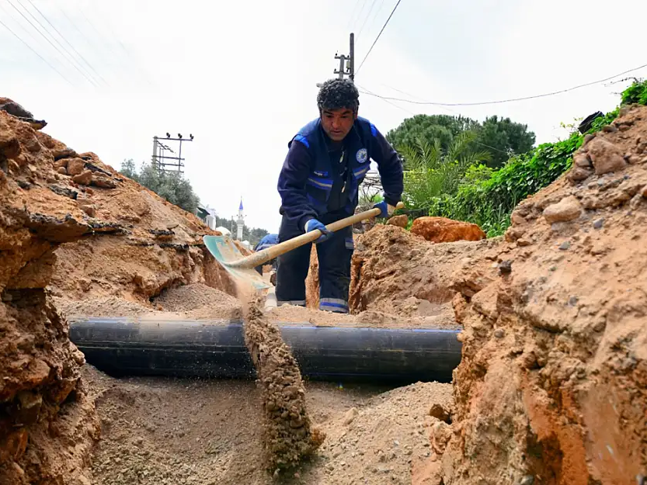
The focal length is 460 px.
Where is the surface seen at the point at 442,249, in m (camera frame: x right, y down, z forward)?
(1.39, 0.08, 5.45)

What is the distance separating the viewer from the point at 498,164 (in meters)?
20.8

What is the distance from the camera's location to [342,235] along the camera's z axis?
4.70 meters

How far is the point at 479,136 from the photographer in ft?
65.3

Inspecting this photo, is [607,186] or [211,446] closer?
[607,186]

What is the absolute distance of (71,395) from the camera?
79.5 inches

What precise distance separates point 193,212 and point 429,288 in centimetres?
1731

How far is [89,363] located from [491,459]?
236cm

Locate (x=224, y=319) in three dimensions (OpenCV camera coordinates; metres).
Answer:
(-0.62, 0.48, 2.85)

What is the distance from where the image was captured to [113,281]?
4670 millimetres

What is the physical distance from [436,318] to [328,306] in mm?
1486

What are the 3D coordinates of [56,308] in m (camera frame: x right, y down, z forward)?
(-1.17, 0.29, 1.96)

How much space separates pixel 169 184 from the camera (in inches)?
790

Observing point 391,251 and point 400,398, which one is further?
point 391,251

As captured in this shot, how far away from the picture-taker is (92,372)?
2601 millimetres

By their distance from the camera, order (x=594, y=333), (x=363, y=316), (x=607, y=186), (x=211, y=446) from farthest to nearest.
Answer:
(x=363, y=316) > (x=211, y=446) > (x=607, y=186) > (x=594, y=333)

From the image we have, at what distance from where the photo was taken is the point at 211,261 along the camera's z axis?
794cm

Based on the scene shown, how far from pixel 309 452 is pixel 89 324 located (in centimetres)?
164

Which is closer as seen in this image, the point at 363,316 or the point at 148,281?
the point at 363,316

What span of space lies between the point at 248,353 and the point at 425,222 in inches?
197

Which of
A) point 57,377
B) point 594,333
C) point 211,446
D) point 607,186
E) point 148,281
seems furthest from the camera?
point 148,281

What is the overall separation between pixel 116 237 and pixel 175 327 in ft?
9.87

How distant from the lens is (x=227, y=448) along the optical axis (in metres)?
2.16
